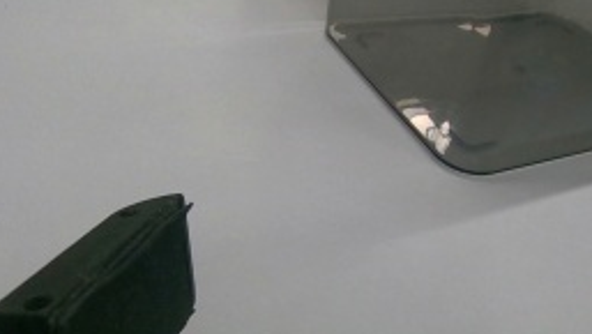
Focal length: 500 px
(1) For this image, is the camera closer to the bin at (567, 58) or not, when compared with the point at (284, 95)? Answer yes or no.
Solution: yes
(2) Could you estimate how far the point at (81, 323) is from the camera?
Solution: approximately 6.5 cm
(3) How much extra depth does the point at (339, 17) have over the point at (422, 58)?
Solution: approximately 7.3 cm
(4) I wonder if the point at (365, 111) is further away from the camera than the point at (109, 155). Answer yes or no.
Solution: yes
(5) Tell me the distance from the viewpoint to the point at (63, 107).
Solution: approximately 24.4 cm
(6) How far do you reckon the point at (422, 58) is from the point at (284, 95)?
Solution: approximately 7.6 cm
